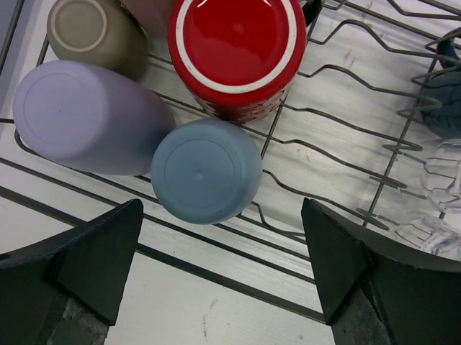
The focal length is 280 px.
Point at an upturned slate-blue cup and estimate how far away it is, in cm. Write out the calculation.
Location: (207, 171)
Edges: (150, 171), (261, 171)
Apparent size = 261 − 150 = 111 px
Actual size ≈ 6.7 cm
Distance = focal length × actual size / apparent size = 280 × 6.7 / 111 = 16.9 cm
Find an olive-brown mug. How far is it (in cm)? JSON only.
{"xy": [86, 32], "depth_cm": 20.0}
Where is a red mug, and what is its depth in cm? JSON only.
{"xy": [238, 42], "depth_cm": 16.1}
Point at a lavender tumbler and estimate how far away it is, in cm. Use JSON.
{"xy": [80, 115], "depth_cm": 15.1}
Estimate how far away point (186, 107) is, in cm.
27.1
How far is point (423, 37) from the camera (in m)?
0.260
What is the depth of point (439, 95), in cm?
22.0
